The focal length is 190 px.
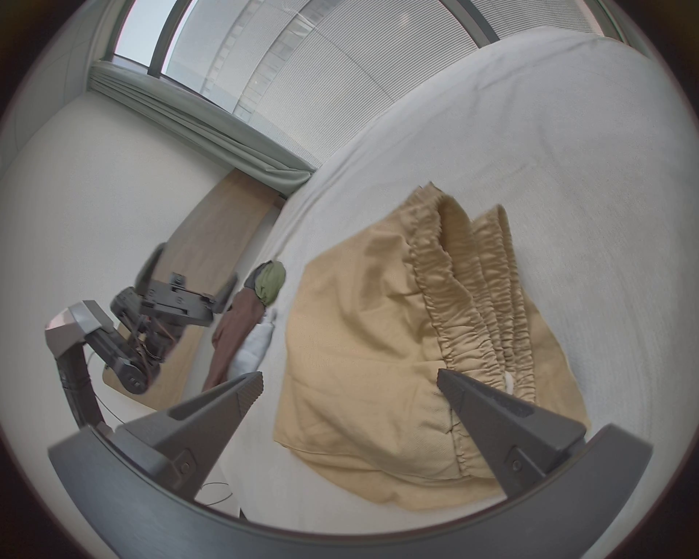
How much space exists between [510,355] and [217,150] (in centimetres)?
153.6

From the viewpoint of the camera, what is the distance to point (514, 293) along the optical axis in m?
0.090

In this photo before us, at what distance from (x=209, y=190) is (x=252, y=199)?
11.65 inches

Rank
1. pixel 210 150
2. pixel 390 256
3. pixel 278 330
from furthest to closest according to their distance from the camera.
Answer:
pixel 210 150 → pixel 278 330 → pixel 390 256

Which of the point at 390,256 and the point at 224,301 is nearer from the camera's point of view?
the point at 390,256

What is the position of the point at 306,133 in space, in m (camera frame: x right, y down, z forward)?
(-0.269, -0.961, 1.029)

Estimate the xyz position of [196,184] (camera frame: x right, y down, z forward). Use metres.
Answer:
(-0.971, -0.615, 0.925)

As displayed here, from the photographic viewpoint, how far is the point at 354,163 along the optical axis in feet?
1.698

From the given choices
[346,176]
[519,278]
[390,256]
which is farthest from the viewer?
[346,176]

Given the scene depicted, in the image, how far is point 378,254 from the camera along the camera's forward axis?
0.161 metres

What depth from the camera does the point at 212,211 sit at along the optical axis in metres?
0.935

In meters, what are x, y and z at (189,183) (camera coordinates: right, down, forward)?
(-1.007, -0.615, 0.891)

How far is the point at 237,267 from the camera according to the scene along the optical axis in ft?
3.193

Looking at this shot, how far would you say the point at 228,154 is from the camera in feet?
3.136

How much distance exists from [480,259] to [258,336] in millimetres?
409

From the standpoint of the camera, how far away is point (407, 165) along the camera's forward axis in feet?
0.890

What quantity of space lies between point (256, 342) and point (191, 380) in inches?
26.72

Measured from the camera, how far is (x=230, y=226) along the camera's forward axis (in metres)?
0.992

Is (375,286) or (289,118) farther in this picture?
(289,118)

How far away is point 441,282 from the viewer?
10.0cm

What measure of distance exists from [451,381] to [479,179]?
0.611 ft

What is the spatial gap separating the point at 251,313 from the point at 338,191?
0.385m

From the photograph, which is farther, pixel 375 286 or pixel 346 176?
pixel 346 176
